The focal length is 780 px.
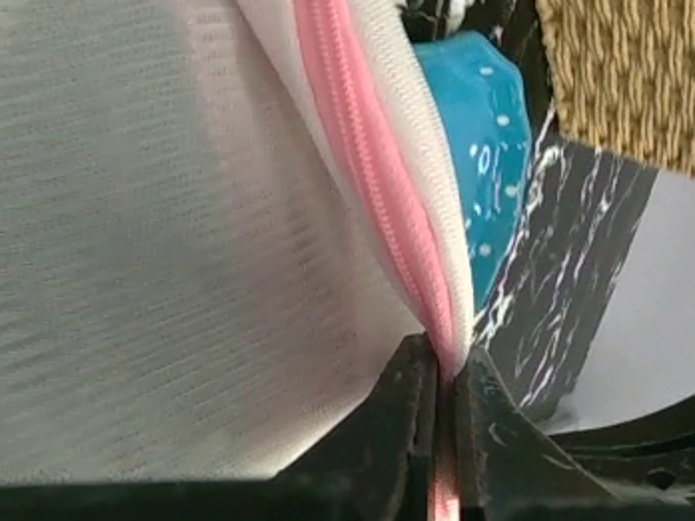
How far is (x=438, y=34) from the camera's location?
0.37 metres

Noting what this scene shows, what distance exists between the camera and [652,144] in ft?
1.52

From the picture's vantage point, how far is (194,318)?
0.552ft

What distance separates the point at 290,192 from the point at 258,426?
0.163 ft

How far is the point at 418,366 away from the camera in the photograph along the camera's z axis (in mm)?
127

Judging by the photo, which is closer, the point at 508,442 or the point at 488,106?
the point at 508,442

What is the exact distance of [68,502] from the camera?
0.118 feet

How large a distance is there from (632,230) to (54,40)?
0.64m

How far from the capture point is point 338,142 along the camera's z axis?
0.13 metres

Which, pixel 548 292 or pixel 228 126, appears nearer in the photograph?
pixel 228 126

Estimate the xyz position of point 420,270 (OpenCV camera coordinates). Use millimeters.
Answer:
(12, 2, 123)

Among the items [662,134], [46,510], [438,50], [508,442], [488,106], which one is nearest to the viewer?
[46,510]

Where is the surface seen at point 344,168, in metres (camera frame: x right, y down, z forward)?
(0.000, -0.015, 0.127)

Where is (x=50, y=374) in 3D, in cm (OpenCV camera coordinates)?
(-5.9, 2.3, 16.6)

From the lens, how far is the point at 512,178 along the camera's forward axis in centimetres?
44.4

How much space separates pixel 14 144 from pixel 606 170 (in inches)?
20.57

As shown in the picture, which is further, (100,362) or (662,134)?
(662,134)

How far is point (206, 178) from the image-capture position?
6.55 inches

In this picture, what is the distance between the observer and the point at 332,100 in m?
0.12

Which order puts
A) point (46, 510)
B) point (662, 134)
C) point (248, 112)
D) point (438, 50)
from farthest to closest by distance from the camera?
point (662, 134) > point (438, 50) > point (248, 112) > point (46, 510)
